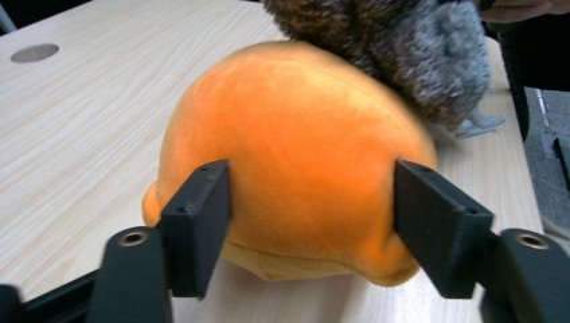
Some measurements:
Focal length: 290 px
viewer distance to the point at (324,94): 0.088 m.
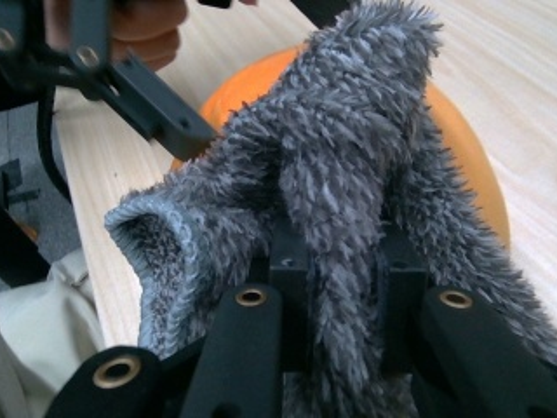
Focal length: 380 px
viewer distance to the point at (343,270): 0.075 m.
